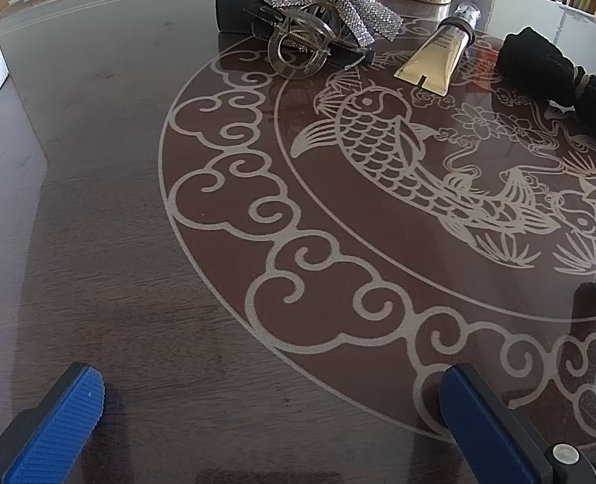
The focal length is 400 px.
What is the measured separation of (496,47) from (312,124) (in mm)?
221

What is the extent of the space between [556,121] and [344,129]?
156 mm

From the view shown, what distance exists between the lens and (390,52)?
0.818 ft

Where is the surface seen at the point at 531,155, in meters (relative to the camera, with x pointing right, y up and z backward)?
(0.129, 0.048, -0.190)

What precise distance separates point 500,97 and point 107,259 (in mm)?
244

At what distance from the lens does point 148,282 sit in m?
0.131

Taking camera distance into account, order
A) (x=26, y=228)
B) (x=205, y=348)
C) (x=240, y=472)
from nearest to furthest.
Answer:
(x=240, y=472), (x=205, y=348), (x=26, y=228)

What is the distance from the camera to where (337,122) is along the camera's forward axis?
19.2cm

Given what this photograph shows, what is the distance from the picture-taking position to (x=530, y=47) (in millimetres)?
217

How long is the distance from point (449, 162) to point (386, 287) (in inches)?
3.17

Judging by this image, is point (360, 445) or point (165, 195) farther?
point (165, 195)

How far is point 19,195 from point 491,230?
0.212 m

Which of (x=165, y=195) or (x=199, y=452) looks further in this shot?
(x=165, y=195)

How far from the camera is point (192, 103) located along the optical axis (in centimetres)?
19.8

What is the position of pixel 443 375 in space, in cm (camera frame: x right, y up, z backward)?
(4.4, -3.9, -10.9)

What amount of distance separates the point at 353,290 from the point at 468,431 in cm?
6.2

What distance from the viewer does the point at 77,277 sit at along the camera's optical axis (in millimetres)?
130

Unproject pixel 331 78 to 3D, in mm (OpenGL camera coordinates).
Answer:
(20, 95, -219)

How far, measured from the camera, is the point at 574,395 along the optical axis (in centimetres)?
11.1

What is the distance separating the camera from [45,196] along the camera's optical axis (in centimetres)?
15.4

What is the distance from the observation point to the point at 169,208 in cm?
15.2

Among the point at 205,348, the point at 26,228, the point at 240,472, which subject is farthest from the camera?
the point at 26,228
